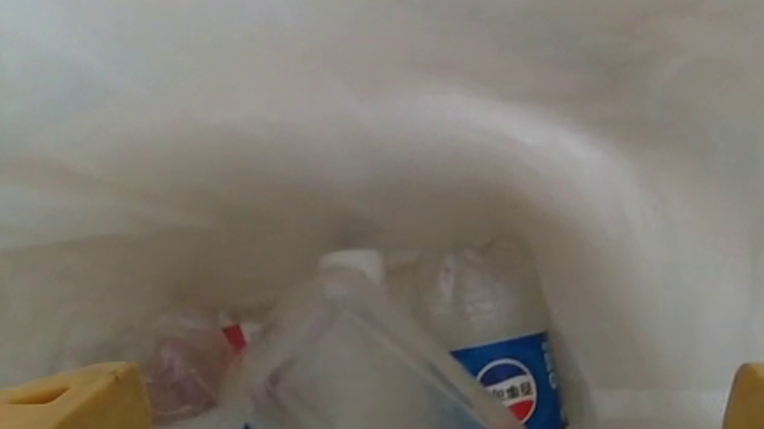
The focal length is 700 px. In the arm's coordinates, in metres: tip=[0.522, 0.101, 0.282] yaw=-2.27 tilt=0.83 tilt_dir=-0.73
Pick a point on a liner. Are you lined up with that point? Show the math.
Liner: at (401, 78)
Where the gripper would land if it went straight down: (420, 405)
Offset right in the image ≈ -0.008 m
Offset up in the image ≈ 0.093 m
Image right, in the arm's axes = (cos(yaw), sin(yaw)) = (cos(-2.27), sin(-2.27)) = (-0.644, -0.765)
Image up, in the arm's axes = (-sin(yaw), cos(yaw)) = (0.765, -0.644)
Move = offset right × image right + offset up × image up = -0.008 × (-0.644, -0.765) + 0.093 × (0.765, -0.644) = (0.076, -0.054) m
New position = tip + move = (0.522, 0.101) + (0.076, -0.054) = (0.598, 0.047) m
Distance to move = √(0.076² + (-0.054)²) = 0.093 m
Lined up (within 0.02 m)? 0.093 ≥ 0.02, so no
